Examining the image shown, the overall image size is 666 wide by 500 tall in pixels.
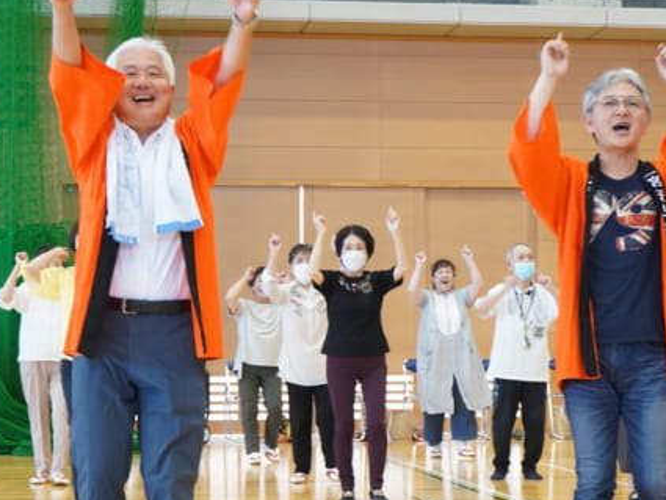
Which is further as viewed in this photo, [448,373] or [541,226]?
[541,226]

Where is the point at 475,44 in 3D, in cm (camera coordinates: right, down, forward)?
(163, -235, 1527)

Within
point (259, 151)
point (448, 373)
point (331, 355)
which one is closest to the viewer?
point (331, 355)

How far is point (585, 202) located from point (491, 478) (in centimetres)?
538

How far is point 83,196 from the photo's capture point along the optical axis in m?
3.73

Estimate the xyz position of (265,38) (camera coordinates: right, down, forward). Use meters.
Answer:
(-0.76, -2.38, 15.03)

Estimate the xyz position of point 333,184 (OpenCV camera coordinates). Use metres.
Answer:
(0.00, -0.75, 15.12)

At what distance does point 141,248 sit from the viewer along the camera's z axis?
12.0ft

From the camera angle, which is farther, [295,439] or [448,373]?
[448,373]

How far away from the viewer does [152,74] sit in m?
3.78

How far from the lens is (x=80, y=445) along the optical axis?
3.63 meters

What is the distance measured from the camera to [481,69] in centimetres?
1524

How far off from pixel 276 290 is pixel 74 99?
5.19 meters

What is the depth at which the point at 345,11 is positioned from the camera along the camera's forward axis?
47.6ft

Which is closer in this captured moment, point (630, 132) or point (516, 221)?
point (630, 132)

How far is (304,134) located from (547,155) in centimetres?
1108

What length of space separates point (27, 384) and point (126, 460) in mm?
5572

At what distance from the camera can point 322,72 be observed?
15.1m

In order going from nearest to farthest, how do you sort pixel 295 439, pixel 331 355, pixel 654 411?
pixel 654 411 → pixel 331 355 → pixel 295 439

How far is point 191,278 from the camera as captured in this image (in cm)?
362

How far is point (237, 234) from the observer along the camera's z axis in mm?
15048

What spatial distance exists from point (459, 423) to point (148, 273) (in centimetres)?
914

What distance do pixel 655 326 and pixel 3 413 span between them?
838cm
